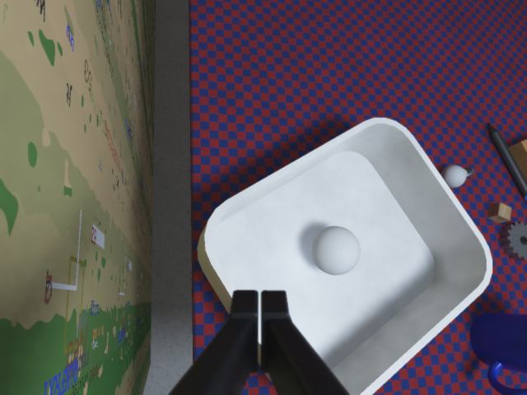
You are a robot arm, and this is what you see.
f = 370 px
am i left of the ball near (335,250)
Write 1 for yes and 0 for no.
1
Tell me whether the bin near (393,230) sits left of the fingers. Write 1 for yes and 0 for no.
0
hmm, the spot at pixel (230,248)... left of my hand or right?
Left.
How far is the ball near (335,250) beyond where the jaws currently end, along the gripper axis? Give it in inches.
10.9 in.
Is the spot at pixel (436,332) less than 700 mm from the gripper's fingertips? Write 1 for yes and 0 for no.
1
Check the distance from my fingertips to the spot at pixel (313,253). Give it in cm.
31.4 cm.
